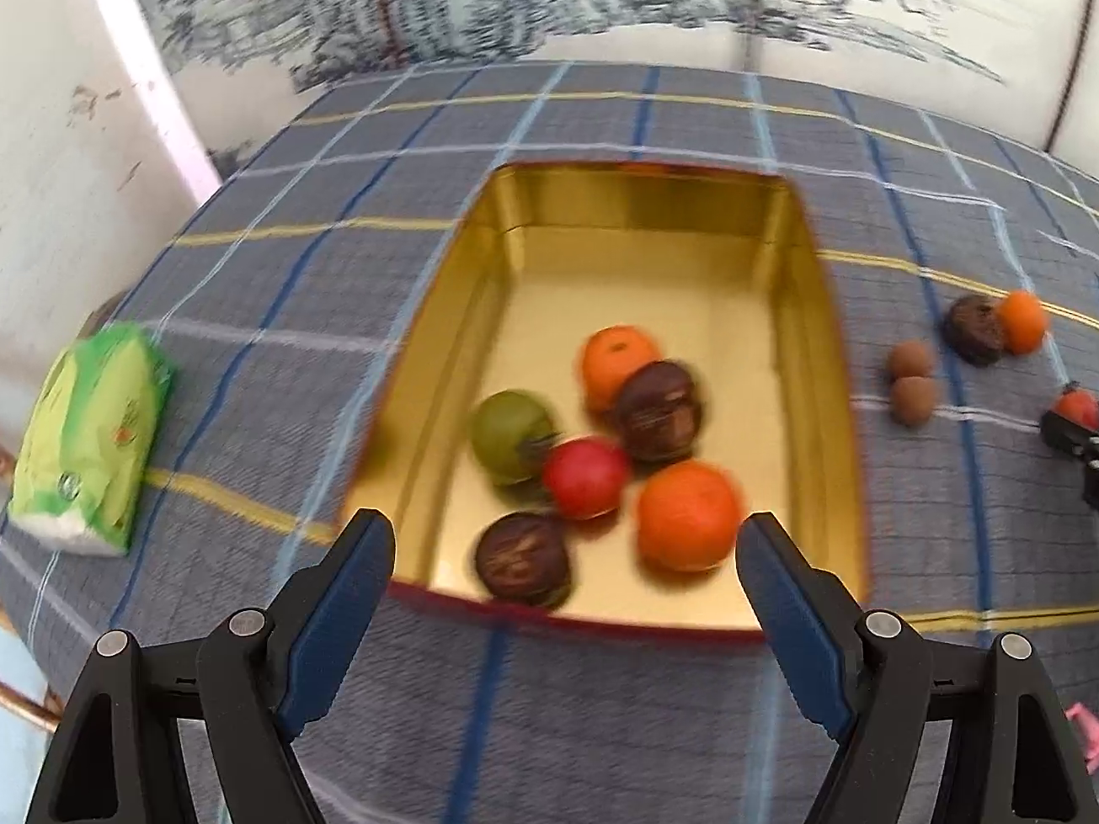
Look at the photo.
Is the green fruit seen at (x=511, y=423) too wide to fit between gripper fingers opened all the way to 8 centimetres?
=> no
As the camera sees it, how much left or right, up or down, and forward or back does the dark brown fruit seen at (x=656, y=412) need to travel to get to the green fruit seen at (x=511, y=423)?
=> 5.5 centimetres left, 0.5 centimetres down, 0.4 centimetres forward
